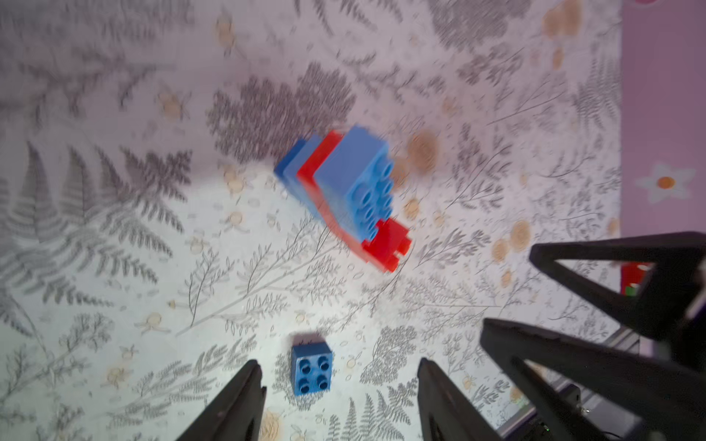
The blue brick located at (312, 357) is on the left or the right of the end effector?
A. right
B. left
B. left
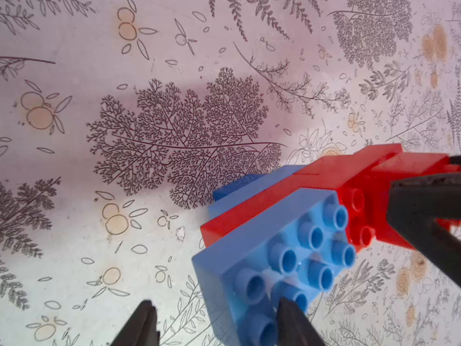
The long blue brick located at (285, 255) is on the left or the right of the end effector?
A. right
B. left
A. right
